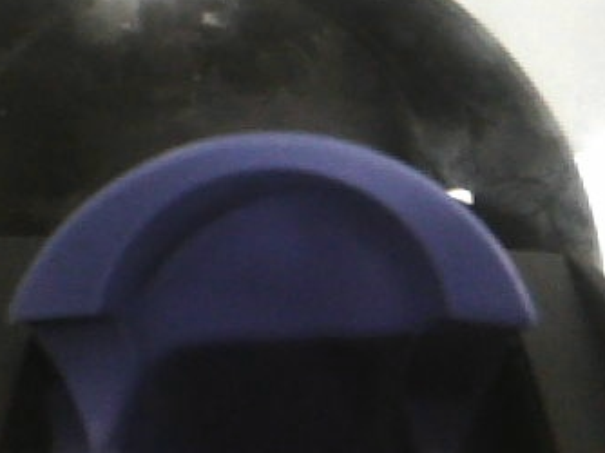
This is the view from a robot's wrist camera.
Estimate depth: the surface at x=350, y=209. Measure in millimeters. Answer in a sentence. The surface at x=350, y=209 is at a depth of 94 millimeters.
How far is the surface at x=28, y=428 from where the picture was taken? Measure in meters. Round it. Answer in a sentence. The surface at x=28, y=428 sits 0.09 meters from the camera.
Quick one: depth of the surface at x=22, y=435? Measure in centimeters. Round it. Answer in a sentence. The distance between the lens and the surface at x=22, y=435 is 9 centimeters.
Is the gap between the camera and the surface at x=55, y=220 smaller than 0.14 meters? No.
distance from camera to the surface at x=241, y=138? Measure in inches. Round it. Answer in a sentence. The depth of the surface at x=241, y=138 is 4 inches.
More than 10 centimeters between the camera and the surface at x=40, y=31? Yes.
